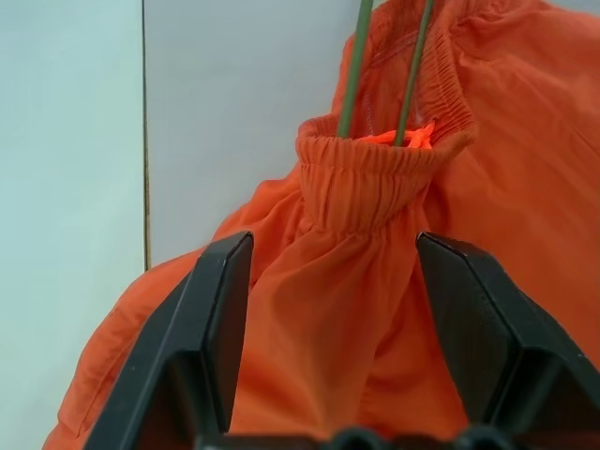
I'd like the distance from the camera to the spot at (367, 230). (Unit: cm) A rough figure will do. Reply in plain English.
Relative to the camera, the spot at (367, 230) sits at a depth of 11 cm.

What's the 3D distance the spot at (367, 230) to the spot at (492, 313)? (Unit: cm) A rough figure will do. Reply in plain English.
The spot at (492, 313) lies at a distance from the spot at (367, 230) of about 5 cm.

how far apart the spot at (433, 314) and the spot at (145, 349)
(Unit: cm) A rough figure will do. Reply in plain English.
The Euclidean distance from the spot at (433, 314) to the spot at (145, 349) measures 7 cm.

